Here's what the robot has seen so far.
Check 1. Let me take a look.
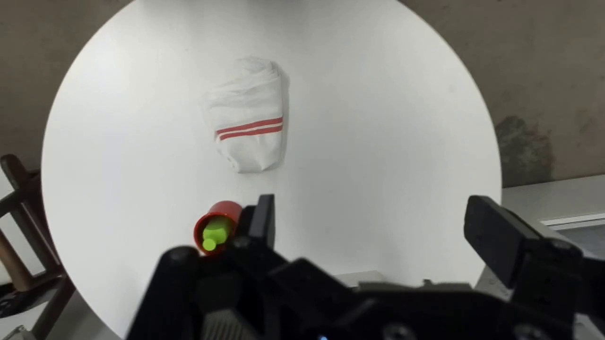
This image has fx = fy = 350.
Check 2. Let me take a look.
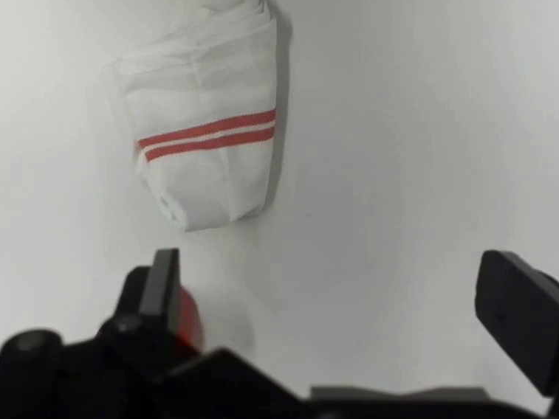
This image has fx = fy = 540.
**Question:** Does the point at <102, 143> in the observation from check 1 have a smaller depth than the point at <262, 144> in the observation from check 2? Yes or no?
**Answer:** no

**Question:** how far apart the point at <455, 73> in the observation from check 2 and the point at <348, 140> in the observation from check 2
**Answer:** approximately 101 millimetres

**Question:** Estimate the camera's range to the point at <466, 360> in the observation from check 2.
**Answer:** approximately 553 millimetres

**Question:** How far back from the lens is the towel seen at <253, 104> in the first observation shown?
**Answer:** approximately 617 millimetres

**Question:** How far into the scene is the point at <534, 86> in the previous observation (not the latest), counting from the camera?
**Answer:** approximately 1267 millimetres

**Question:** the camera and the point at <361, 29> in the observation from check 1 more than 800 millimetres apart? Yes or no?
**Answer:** no

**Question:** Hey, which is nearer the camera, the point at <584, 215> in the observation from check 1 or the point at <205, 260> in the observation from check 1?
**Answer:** the point at <205, 260> in the observation from check 1

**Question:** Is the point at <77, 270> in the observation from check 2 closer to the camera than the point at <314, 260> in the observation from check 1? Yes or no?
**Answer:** yes

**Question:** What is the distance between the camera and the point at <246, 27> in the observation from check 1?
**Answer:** approximately 603 millimetres

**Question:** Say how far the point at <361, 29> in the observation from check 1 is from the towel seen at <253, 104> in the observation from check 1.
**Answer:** approximately 227 millimetres

